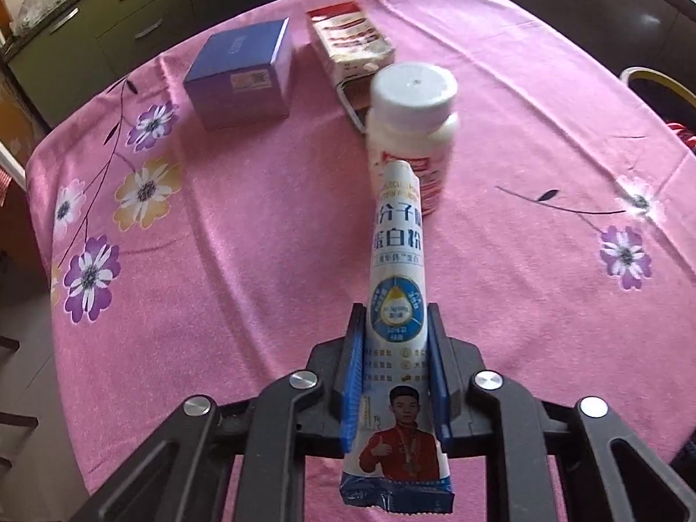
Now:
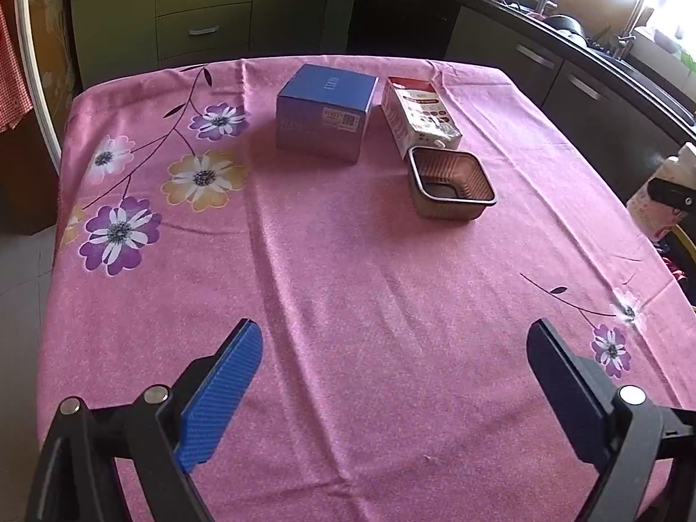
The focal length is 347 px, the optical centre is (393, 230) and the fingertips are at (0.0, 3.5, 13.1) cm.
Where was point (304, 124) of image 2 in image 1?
[218, 99]
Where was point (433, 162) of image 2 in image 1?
[368, 89]
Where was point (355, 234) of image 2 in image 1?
[296, 197]
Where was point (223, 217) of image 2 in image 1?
[168, 225]
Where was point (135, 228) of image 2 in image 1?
[101, 268]
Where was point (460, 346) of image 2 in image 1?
[433, 295]
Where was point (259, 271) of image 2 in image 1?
[208, 271]
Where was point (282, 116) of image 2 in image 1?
[196, 100]
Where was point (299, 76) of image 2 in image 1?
[203, 51]
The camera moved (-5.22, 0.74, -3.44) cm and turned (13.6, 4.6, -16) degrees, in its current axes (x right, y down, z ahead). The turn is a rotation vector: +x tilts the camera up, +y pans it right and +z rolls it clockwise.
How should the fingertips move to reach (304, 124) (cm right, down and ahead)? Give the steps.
Same point in image 1: (218, 99)
Lens distortion: too large to triangulate
Depth ≈ 27.5 cm
Right of the camera ≈ -7.5 cm
Down from the camera ≈ -8.9 cm
From the fingertips = (right, down, depth) - fingertips = (-7.5, -8.9, 27.5) - (0.0, 3.5, 13.1) = (-7.5, -12.4, 14.4) cm
Between the fingers? no
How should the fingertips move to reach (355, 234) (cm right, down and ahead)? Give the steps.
Same point in image 1: (296, 197)
Lens distortion: small
With the camera's turn undone = (296, 197) rotated by (-13.6, -4.6, 16) degrees = (268, 249)
Disparity in x = 268 - 355 = -87 px
Pixels from centre = 268 - 393 = -125 px
Depth = (focal length × move right - pixels from centre × move ahead) / disparity = (347 × (-5.22) - (-125) × (-3.44)) / (-87) = (-1811.34 - 430) / (-87) = -2241.34 / (-87) = 25.8 cm
Right of the camera = (x - centre x) × depth / focal length = (355 - 393) × 25.8 / 347 = -2.8 cm
Down from the camera = (y - centre y) × depth / focal length = (234 - 230) × 25.8 / 347 = 0.3 cm
From the fingertips = (right, down, depth) - fingertips = (-2.8, 0.3, 25.8) - (0.0, 3.5, 13.1) = (-2.8, -3.2, 12.7) cm
Between the fingers? no
